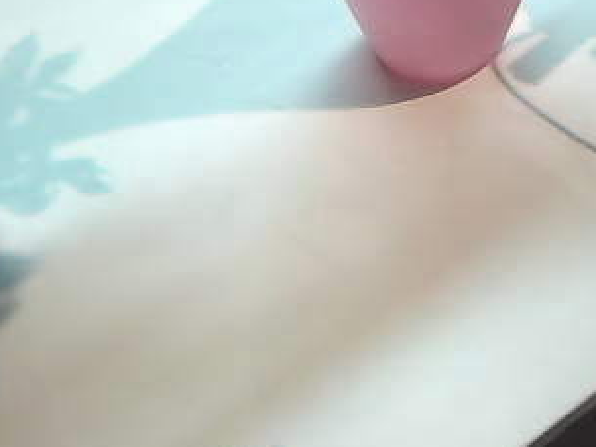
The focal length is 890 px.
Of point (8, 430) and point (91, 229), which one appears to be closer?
point (8, 430)

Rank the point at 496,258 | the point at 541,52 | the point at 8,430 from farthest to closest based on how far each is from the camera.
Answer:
the point at 541,52
the point at 496,258
the point at 8,430

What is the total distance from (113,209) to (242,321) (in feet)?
0.303

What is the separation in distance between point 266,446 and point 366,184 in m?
0.143

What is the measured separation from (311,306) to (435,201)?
0.086m

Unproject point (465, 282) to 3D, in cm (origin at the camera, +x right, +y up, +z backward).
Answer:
(7.9, -2.8, -42.5)

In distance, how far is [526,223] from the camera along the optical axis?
44.3cm

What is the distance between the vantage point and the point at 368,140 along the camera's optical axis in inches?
18.70

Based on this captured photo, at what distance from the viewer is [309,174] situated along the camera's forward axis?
46.3cm

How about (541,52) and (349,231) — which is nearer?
(349,231)

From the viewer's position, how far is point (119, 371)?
0.404 metres

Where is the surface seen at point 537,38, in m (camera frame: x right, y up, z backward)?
(0.142, 0.109, -0.516)

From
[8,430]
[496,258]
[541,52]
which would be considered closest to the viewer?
[8,430]

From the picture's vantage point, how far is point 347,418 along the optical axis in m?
0.390

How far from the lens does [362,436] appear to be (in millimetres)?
386

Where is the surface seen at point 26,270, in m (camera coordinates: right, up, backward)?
(-0.127, -0.021, -0.434)

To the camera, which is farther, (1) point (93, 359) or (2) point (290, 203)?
(2) point (290, 203)

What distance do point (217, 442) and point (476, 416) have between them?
110 mm

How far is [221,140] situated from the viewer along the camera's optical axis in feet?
1.564

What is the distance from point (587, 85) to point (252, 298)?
0.228 metres

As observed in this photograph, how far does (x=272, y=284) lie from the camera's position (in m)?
0.427

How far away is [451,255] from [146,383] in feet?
0.502

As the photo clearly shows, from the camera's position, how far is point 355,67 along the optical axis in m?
0.506
